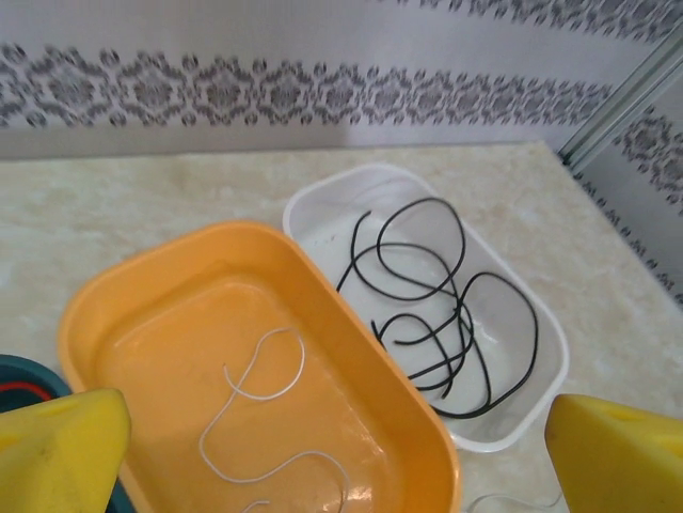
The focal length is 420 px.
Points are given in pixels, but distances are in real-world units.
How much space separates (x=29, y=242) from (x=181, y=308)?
129mm

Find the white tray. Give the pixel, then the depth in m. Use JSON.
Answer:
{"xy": [523, 322], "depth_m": 0.368}

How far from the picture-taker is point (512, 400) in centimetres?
34.9

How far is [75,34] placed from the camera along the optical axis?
0.296 meters

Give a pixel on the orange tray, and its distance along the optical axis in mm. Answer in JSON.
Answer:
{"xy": [352, 322], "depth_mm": 287}

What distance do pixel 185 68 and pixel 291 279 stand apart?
19.9cm

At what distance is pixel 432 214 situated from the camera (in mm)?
402

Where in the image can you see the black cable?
(458, 307)

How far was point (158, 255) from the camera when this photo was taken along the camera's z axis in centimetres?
27.5

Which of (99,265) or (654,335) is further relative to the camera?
(654,335)

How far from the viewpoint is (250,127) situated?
1.383ft

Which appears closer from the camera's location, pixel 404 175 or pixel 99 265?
pixel 99 265

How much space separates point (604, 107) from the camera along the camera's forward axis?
621 millimetres

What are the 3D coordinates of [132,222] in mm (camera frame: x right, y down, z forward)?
(-172, -32, 357)

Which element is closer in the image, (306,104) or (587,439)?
(587,439)

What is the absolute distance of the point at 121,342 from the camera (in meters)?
0.293

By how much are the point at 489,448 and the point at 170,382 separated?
21.9 cm

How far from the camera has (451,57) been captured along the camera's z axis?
1.451 feet

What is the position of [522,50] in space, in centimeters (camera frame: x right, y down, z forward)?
(21.4, -23.7, 47.2)

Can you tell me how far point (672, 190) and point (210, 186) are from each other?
62.2 centimetres

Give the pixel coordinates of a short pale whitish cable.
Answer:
(257, 397)
